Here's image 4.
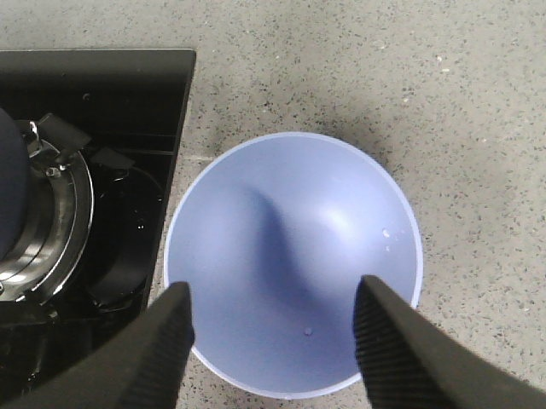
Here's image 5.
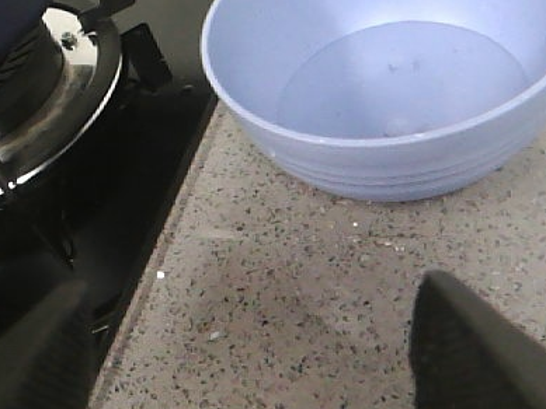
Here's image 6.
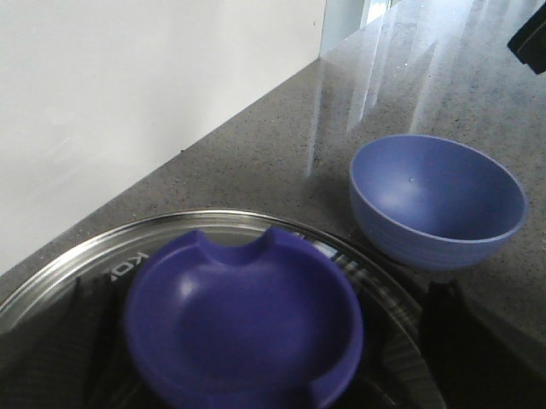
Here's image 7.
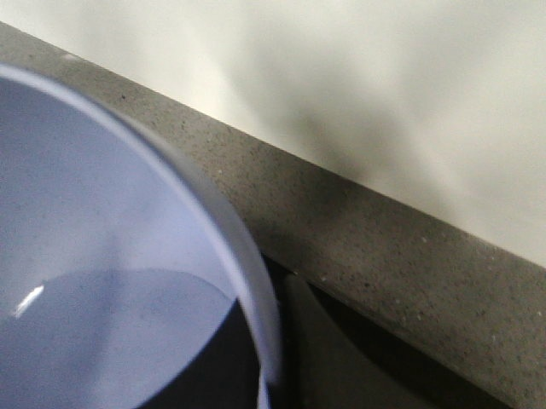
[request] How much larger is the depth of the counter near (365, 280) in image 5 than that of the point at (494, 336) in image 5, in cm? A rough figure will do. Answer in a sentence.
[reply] The depth gap between the point at (494, 336) in image 5 and the farther counter near (365, 280) in image 5 is 18 cm.
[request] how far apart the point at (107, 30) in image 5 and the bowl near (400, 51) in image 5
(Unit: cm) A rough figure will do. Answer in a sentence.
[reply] The Euclidean distance from the point at (107, 30) in image 5 to the bowl near (400, 51) in image 5 measures 18 cm.
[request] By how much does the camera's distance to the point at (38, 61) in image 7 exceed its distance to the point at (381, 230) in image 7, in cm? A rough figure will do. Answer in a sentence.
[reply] The additional distance from the camera to the point at (38, 61) in image 7, beyond the point at (381, 230) in image 7, is 23 cm.
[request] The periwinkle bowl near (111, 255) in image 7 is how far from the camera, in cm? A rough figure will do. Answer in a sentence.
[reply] From where the picture was taken, the periwinkle bowl near (111, 255) in image 7 is about 16 cm away.
